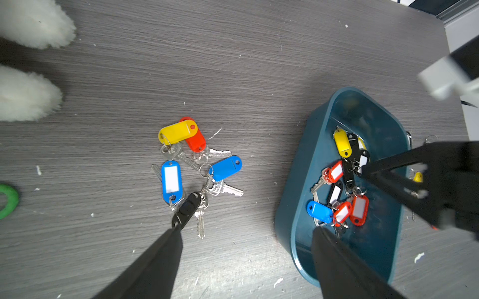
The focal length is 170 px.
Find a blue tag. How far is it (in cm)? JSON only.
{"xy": [227, 167], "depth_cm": 23.1}
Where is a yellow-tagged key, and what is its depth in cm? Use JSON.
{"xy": [183, 130], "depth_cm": 21.4}
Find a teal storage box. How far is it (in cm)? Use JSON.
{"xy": [351, 111], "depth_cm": 27.2}
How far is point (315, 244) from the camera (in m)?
0.092
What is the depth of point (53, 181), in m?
0.176
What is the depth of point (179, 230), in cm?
9.5
